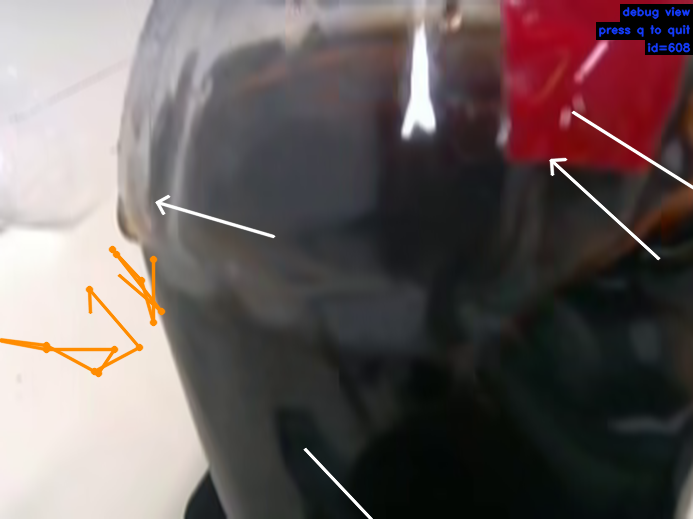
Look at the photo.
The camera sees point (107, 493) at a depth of 16.5 cm.
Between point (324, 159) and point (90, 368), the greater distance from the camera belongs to point (90, 368).
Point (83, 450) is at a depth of 17.5 cm.
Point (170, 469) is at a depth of 17.2 cm.
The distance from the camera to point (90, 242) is 26.2 cm.
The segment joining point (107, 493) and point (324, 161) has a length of 10.1 cm.
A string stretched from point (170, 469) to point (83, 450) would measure 2.5 cm.
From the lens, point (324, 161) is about 13.5 cm away.
